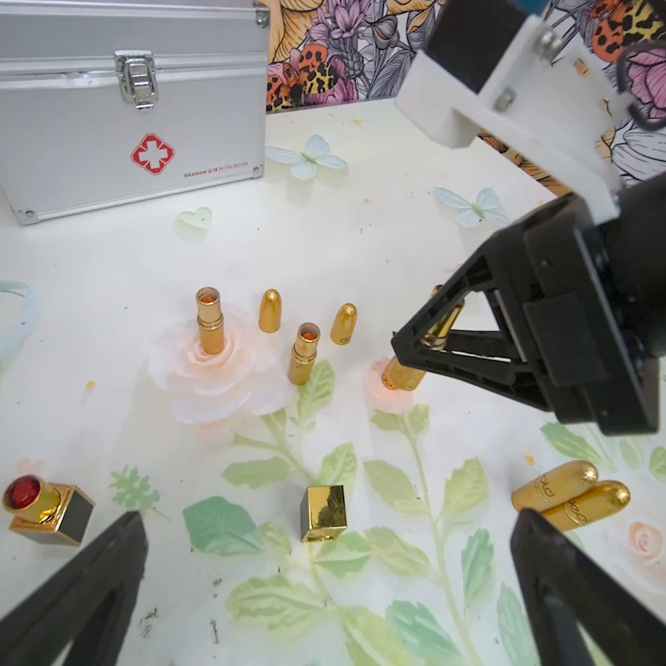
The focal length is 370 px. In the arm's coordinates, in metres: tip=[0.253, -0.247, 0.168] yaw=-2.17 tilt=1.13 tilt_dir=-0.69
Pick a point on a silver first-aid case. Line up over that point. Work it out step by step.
Silver first-aid case: pixel (110, 95)
Where the gripper would land: (282, 589)
Error right in the picture ≈ -0.182 m
Error up in the picture ≈ 0.323 m
Picture right, in the arm's axes = (cos(yaw), sin(yaw)) = (cos(-2.17), sin(-2.17)) = (-0.564, -0.826)
Picture up, in the arm's axes = (-sin(yaw), cos(yaw)) = (0.826, -0.564)
Move = error right · picture right + error up · picture up = -0.182 · (-0.564, -0.826) + 0.323 · (0.826, -0.564) = (0.369, -0.032) m
New position = tip + move = (0.253, -0.247) + (0.369, -0.032) = (0.622, -0.279) m
Length of the move = √(0.369² + (-0.032)²) = 0.370 m
Lined up before the move (within 0.02 m)? 0.370 ≥ 0.02, so no
